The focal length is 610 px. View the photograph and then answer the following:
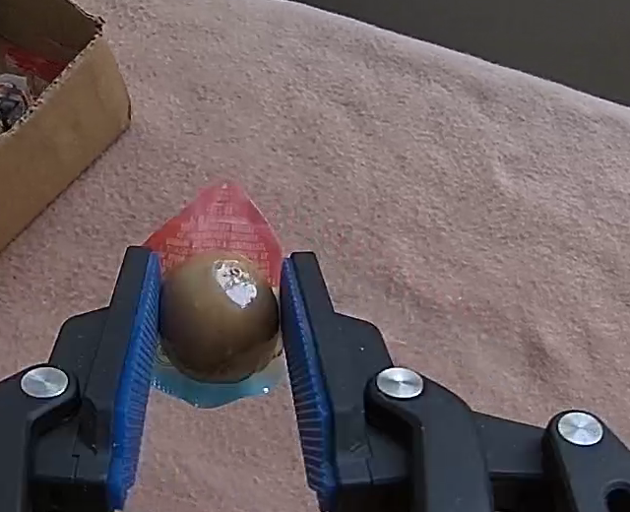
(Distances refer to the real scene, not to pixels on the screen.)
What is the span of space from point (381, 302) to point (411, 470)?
17.4 centimetres

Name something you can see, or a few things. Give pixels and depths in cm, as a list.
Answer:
- table (553, 201): 26.4 cm

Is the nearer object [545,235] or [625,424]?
[625,424]

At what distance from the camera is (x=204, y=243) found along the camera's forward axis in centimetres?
12.2

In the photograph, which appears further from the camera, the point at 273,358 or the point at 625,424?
the point at 625,424

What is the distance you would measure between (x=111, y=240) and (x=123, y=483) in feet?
0.659

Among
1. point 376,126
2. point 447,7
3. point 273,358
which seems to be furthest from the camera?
point 447,7

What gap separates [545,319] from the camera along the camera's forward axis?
241 mm

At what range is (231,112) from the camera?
28.8 centimetres

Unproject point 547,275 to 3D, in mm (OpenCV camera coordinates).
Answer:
(100, 12, 250)

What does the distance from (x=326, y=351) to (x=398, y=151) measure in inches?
7.76

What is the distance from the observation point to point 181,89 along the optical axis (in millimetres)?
295

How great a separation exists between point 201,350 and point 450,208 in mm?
176

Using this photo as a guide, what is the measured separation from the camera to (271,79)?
0.296m

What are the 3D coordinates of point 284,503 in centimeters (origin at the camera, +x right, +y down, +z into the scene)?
(-0.8, 9.3, 21.4)

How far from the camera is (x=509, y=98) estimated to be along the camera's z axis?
11.32 inches

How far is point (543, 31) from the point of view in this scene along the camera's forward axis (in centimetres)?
74.2

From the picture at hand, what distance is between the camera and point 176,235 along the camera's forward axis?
0.125 meters
